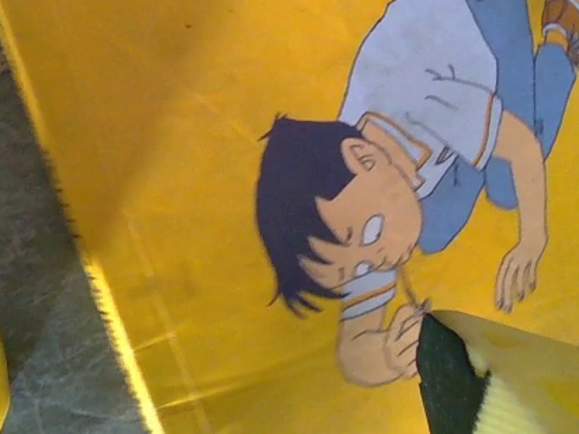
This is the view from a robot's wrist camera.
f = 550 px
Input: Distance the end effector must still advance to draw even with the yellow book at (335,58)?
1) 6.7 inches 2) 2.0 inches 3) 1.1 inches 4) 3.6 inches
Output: 3
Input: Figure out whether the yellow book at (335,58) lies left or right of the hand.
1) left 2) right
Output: 2
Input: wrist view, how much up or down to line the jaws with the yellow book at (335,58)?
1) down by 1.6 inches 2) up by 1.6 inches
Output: 2
